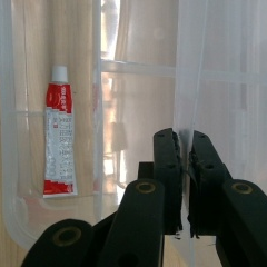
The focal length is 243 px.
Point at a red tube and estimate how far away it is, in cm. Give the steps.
Position in the image: (58, 133)
Endpoints: (60, 66), (60, 195)
Span in pixels = 195 − 66 = 129 px
Actual span ≈ 13.4 cm
Depth = focal length × actual span / span in pixels = 243 × 13.4 / 129 = 25.2 cm
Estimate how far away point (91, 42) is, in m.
0.27
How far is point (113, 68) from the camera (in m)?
0.28
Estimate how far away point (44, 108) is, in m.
0.24
